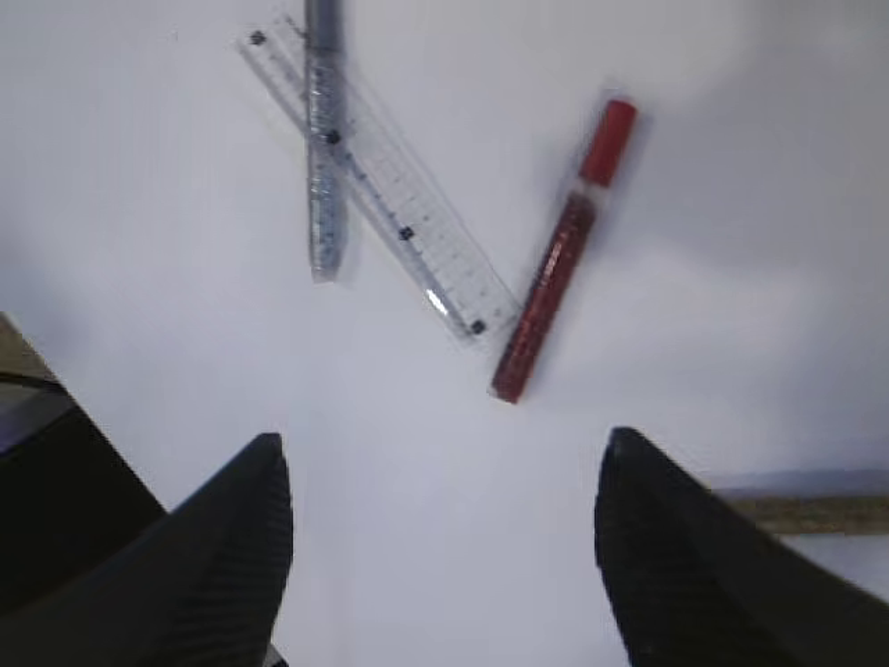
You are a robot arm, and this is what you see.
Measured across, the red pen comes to 1.4 cm.
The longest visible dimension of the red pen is 13.3 cm.
